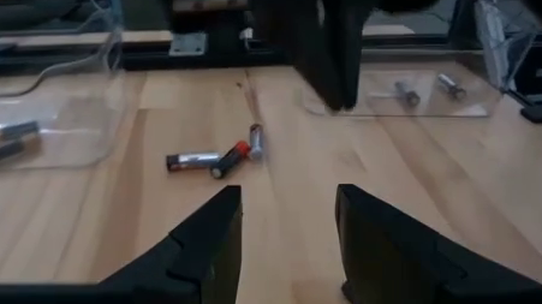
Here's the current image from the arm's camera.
The side of the gripper that the small black-and-copper cylindrical battery seen at [9, 132] is on is the left.
Along the tool axis, the small black-and-copper cylindrical battery seen at [9, 132] sits beyond the tool tip by 267 mm.
